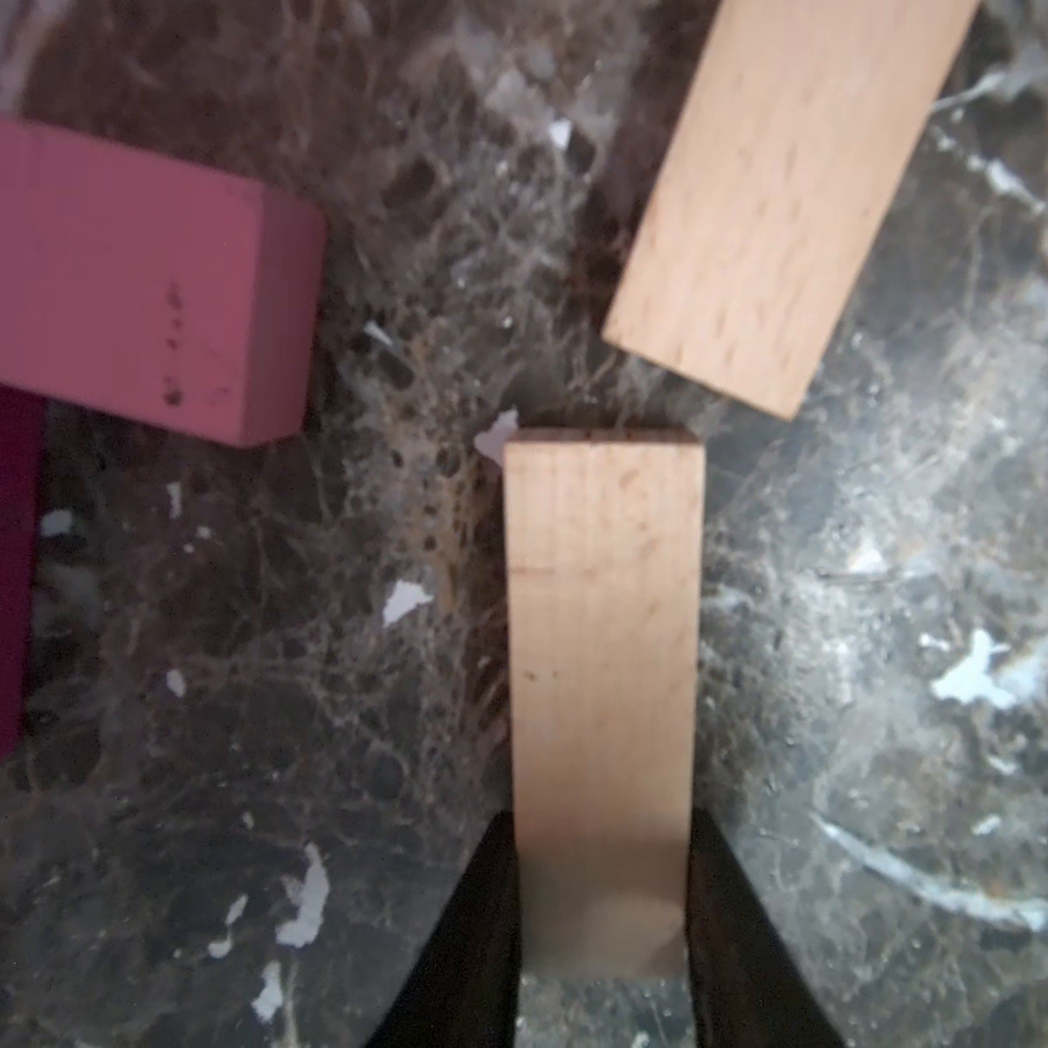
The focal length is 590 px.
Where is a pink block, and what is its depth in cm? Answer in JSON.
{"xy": [58, 264], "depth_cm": 6.8}
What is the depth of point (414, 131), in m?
0.08
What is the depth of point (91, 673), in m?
0.10
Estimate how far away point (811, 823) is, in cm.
9.8
